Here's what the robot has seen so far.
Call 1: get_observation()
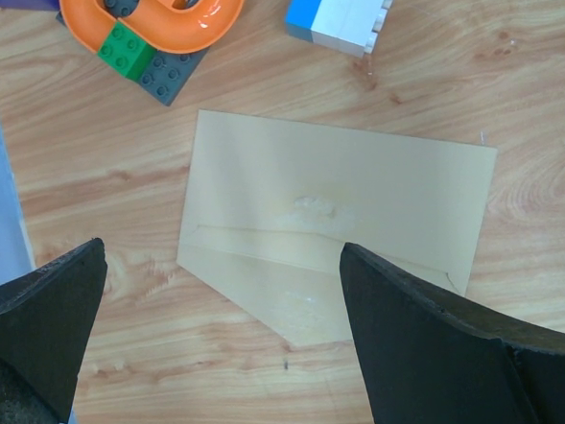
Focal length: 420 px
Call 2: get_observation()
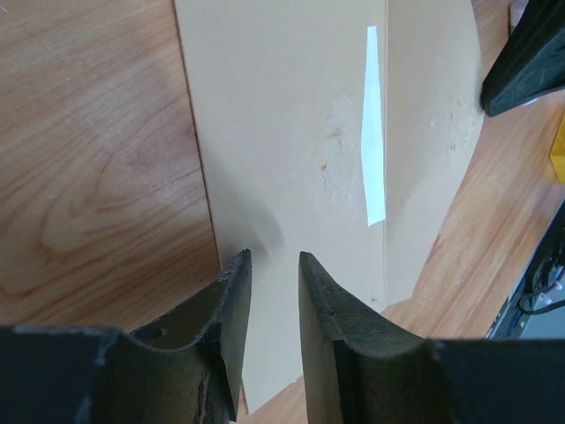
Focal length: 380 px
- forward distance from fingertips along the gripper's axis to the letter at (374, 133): 71 mm.
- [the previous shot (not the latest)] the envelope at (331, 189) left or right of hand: Right.
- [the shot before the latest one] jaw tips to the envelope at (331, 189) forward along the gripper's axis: 125 mm.
